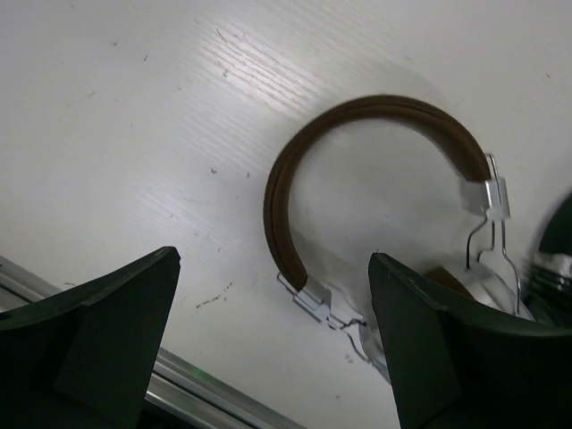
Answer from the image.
How far into the scene is pixel [134, 79], counting from the camera?
About 24.8 cm.

whats closer to the camera pixel [330, 273] or pixel [36, 328]
Pixel [36, 328].

So how far away from us is pixel [137, 128] in this picture?
About 25.6 cm.

Need depth of pixel [399, 309] from the camera.
About 11.0 cm.

Please tell me the depth of pixel [247, 151] as seen from the camera.
About 25.5 cm.

Distance of pixel [223, 165] from the lens?
About 25.9 cm.

